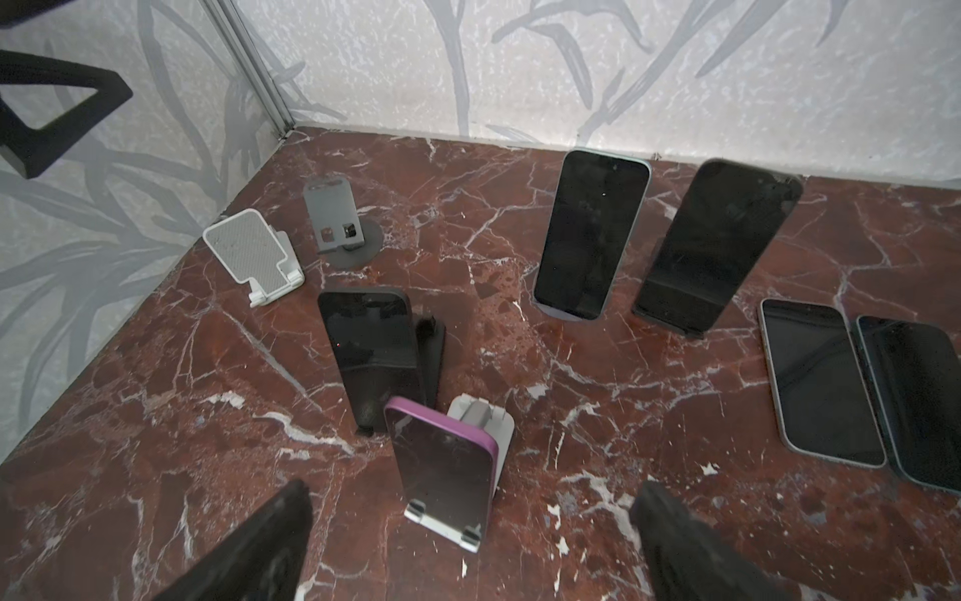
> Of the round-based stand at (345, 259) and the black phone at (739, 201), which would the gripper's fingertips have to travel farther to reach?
The round-based stand
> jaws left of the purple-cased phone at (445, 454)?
Nope
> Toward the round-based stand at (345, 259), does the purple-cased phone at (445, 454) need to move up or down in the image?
Up
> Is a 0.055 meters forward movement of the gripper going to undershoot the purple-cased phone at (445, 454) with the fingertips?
Yep
